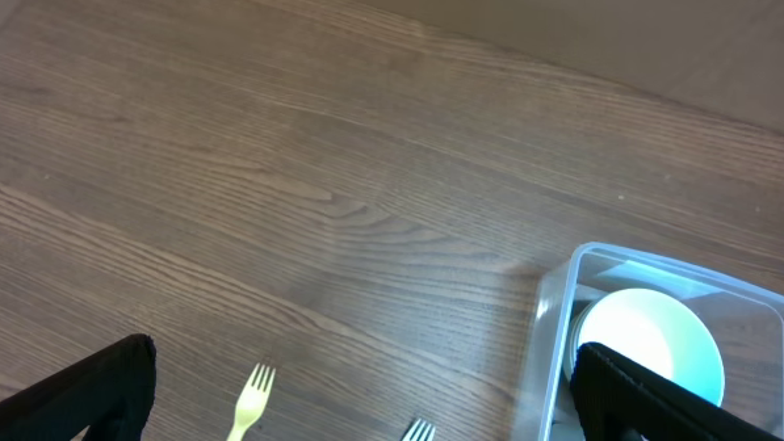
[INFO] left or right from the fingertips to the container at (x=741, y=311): Right
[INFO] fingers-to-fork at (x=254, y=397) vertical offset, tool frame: 26.4 cm down
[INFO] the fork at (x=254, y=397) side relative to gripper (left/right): Left
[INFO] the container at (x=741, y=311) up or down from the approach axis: Down
